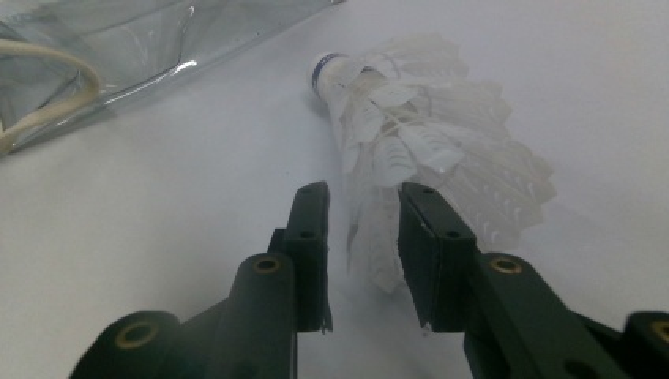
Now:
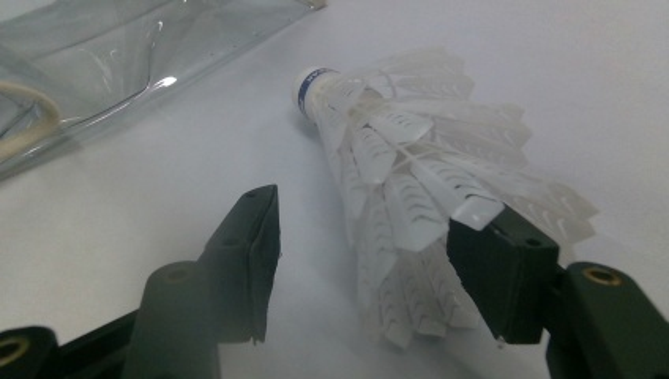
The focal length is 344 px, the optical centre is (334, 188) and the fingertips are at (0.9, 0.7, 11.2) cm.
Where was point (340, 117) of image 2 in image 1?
[346, 93]
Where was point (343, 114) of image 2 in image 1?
[346, 89]
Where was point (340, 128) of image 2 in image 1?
[343, 100]
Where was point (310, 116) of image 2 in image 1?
[321, 95]
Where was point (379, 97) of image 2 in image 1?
[382, 77]
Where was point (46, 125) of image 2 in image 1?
[87, 94]
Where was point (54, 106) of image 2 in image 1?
[96, 77]
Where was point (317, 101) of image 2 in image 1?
[328, 81]
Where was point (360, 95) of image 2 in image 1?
[362, 71]
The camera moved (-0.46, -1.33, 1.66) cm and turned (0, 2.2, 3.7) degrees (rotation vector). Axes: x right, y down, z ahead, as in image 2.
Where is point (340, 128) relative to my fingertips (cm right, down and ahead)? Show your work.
Same point in image 1: (343, 100)
Lens distortion: small
Corrected for the turn = (343, 100) rotated by (0, -2.2, -3.7) degrees = (324, 100)
Shift in y = 100 - 128 = -28 px
Pixels from centre = 100 - 188 = -88 px
Depth = (focal length * move down - pixels from centre * move ahead) / shift = (344 * (-1.33) - (-88) * 1.66) / (-28) = (-457.52 - (-146.08)) / (-28) = -311.44 / (-28) = 11.1 cm
Right of the camera = (x - centre x) * depth / focal length = (340 - 334) * 11.1 / 344 = 0.2 cm
Down from the camera = (y - centre y) * depth / focal length = (128 - 188) * 11.1 / 344 = -1.9 cm
Offset = (right, down, depth) - fingertips = (0.2, -1.9, 11.1) - (0.9, 0.7, 11.2) = (-0.7, -2.6, -0.1) cm
Would closing now pinch that exact spot? no
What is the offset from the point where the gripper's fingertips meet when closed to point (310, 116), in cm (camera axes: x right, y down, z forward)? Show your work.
Same point in image 1: (321, 95)
Lens distortion: small
Corrected for the turn = (321, 95) rotated by (0, -2.2, -3.7) degrees = (302, 96)
Shift in y = 96 - 116 = -20 px
Pixels from centre = 96 - 188 = -92 px
Depth = (focal length * move down - pixels from centre * move ahead) / shift = (344 * (-1.33) - (-92) * 1.66) / (-20) = (-457.52 - (-152.72)) / (-20) = -304.8 / (-20) = 15.2 cm
Right of the camera = (x - centre x) * depth / focal length = (310 - 334) * 15.2 / 344 = -1.1 cm
Down from the camera = (y - centre y) * depth / focal length = (116 - 188) * 15.2 / 344 = -3.2 cm
Offset = (right, down, depth) - fingertips = (-1.1, -3.2, 15.2) - (0.9, 0.7, 11.2) = (-2.0, -3.9, 4.0) cm
Would closing now pinch that exact spot? no
